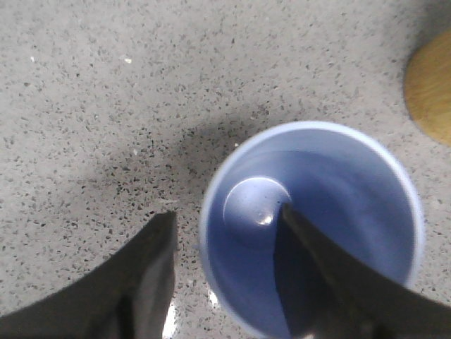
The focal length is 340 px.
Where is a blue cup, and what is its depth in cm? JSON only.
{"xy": [339, 178], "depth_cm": 15.5}
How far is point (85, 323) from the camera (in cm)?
6.1
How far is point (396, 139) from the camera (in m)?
0.235
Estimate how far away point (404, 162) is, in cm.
23.4
